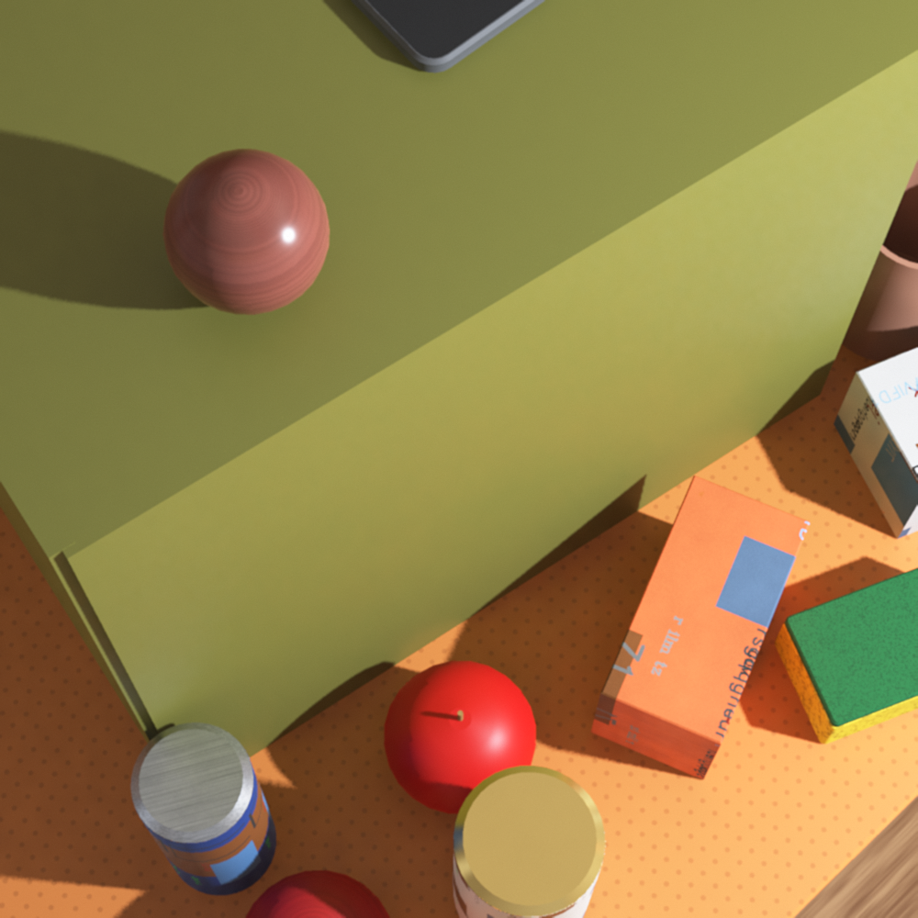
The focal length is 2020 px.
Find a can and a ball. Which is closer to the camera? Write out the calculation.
Can: pixel (205, 808), depth: about 86.6 cm
Ball: pixel (246, 231), depth: about 66.6 cm
Compare the depths: 66.6 < 86.6
Closer to the camera: ball
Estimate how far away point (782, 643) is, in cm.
101.8
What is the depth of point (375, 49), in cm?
75.6
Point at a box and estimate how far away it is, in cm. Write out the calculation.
Pixel: (699, 627)
Endpoints: (646, 755), (750, 497)
Apparent size = sqrt((750 - 646)^2 + (755 - 497)^2) = 278 px
True size: about 13.7 cm
Distance from the camera = focal length * true size / apparent size = 2020 * 13.7 / 278 = 99.5 cm
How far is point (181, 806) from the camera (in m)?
0.87
